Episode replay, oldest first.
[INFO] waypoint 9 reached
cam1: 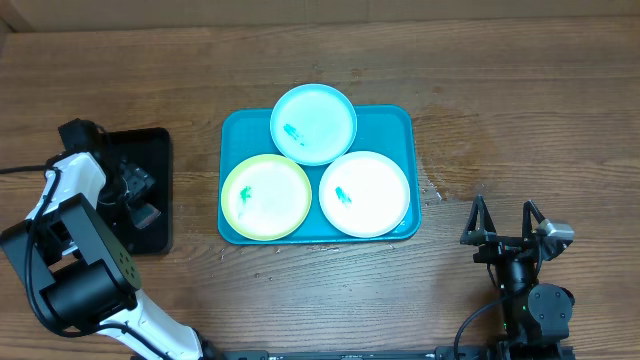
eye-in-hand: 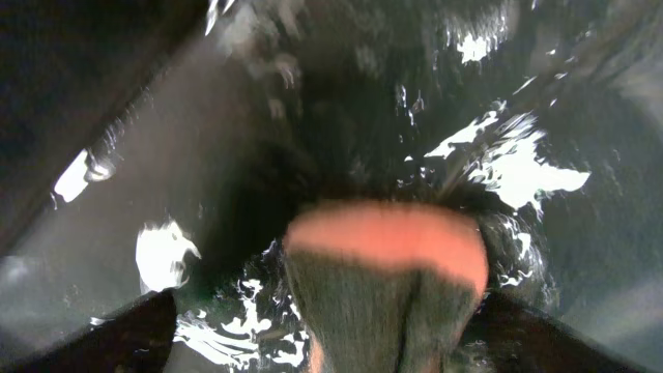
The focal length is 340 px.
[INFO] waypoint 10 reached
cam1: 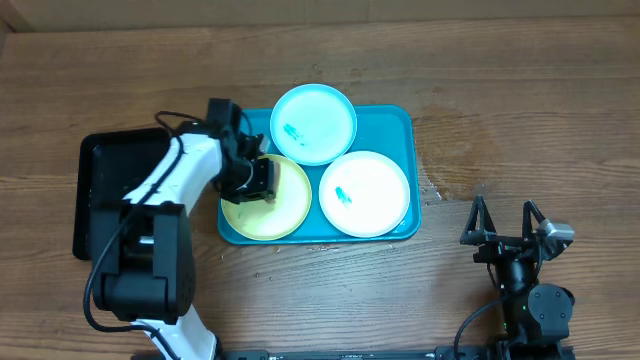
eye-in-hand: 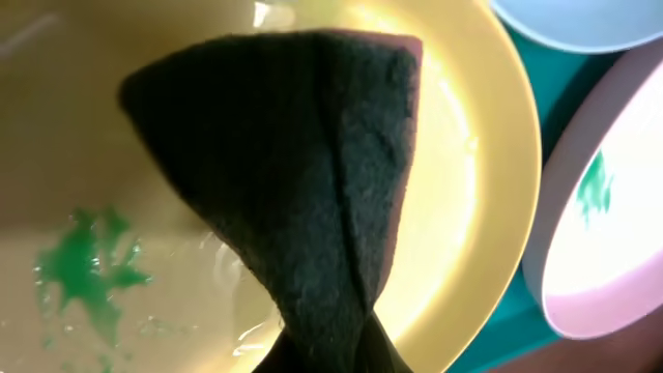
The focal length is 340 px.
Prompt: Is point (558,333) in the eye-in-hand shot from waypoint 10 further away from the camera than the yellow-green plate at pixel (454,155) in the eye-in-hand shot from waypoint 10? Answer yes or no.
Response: Yes.

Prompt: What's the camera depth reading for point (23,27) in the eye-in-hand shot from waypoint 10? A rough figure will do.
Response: It's 7 cm away.

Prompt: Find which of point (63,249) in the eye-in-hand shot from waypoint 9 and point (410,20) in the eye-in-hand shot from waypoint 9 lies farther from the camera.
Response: It would be point (63,249) in the eye-in-hand shot from waypoint 9.

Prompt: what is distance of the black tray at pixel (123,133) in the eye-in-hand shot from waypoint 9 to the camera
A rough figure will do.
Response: Maybe 9 cm.

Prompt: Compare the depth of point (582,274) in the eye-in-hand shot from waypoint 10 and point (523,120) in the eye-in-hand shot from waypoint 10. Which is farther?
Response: Point (582,274) in the eye-in-hand shot from waypoint 10 is deeper.

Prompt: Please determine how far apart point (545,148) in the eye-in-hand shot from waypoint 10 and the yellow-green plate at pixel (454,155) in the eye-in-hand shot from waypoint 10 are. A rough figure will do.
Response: My estimate is 5 cm.

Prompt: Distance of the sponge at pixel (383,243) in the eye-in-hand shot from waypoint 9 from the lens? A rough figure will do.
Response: The sponge at pixel (383,243) in the eye-in-hand shot from waypoint 9 sits about 8 cm away.

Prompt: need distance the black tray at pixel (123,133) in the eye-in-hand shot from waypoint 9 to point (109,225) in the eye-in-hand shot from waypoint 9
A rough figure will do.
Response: Straight line: 3 cm.

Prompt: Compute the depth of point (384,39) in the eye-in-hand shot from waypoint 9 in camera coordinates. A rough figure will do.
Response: Maybe 8 cm.

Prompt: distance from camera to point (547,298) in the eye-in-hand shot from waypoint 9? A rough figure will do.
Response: Approximately 9 cm.

